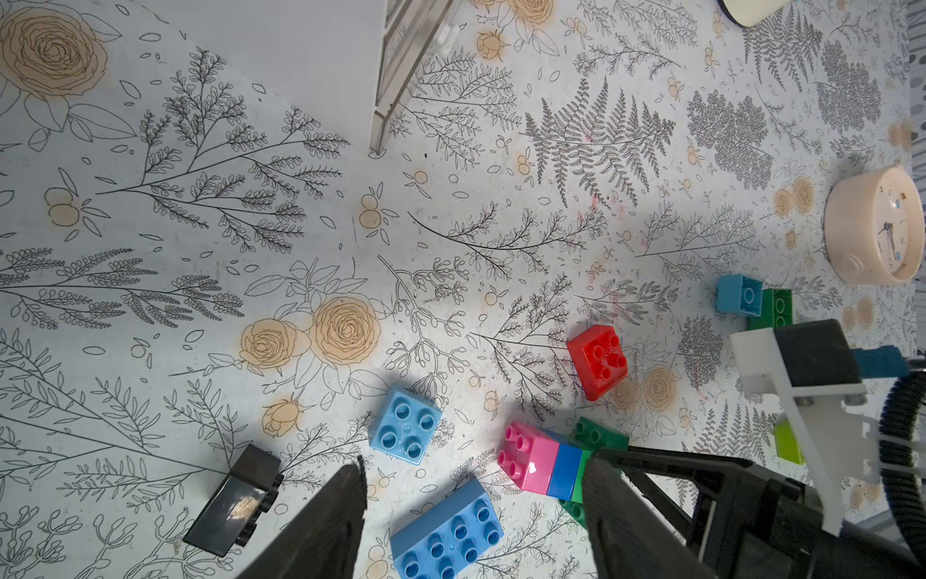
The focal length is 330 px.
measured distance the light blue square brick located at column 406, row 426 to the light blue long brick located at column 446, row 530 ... 7 cm
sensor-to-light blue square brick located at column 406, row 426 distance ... 19 cm
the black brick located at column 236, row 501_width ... 2 cm
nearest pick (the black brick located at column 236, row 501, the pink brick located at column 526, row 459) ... the black brick
